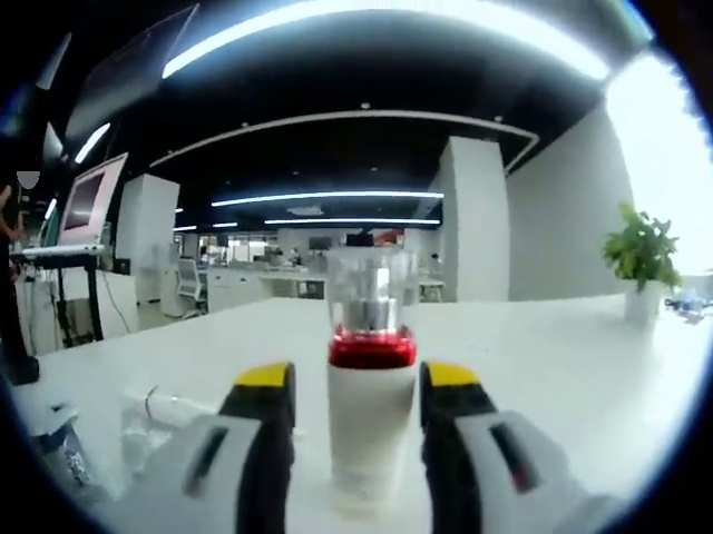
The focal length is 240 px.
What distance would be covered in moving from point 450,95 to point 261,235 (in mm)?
4199

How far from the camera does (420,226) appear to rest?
4.468m

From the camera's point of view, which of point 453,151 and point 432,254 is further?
point 432,254

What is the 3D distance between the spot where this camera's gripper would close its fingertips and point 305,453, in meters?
0.116

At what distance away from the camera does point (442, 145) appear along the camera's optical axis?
9.143 ft

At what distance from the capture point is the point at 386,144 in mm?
2957

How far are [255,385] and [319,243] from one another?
14.892ft

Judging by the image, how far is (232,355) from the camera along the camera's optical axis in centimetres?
33.6

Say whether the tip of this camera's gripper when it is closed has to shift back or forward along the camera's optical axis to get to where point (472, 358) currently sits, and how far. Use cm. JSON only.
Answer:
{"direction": "forward", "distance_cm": 21.4}

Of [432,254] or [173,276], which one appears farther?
[432,254]

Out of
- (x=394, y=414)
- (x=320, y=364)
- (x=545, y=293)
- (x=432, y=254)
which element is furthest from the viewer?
(x=432, y=254)

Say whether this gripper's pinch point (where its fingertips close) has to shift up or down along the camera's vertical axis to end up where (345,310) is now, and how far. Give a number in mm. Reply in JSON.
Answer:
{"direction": "up", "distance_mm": 36}

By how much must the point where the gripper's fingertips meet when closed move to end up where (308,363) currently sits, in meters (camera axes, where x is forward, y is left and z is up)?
(0.214, 0.086, -0.102)

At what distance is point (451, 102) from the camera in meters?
1.914

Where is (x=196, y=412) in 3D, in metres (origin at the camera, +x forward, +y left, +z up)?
(0.164, 0.166, -0.155)

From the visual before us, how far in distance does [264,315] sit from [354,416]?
2.085 ft

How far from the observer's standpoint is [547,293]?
211.4cm

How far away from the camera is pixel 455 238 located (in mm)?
2591

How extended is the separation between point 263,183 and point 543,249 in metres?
4.748

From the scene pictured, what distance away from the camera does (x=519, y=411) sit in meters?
0.171

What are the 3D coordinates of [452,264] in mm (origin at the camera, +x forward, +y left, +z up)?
(2637, -1165, -3)

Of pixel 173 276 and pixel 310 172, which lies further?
pixel 310 172

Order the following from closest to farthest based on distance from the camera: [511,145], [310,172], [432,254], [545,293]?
[545,293], [511,145], [310,172], [432,254]

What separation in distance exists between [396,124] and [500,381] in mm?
2920

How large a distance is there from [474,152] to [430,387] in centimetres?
310.8

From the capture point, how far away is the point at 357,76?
1704 millimetres

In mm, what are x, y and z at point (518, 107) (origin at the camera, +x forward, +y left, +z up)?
(1647, -1784, 1718)
